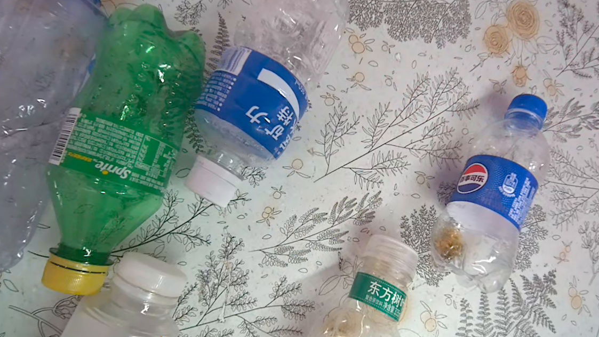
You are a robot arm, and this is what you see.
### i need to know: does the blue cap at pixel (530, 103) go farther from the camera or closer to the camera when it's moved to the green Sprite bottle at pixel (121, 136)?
closer

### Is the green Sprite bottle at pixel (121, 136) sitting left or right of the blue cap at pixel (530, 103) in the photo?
left

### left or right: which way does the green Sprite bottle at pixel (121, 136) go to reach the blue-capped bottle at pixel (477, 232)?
right

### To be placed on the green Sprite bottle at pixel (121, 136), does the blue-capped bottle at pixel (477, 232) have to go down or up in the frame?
up

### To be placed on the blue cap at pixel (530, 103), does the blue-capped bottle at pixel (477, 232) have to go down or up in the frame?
up

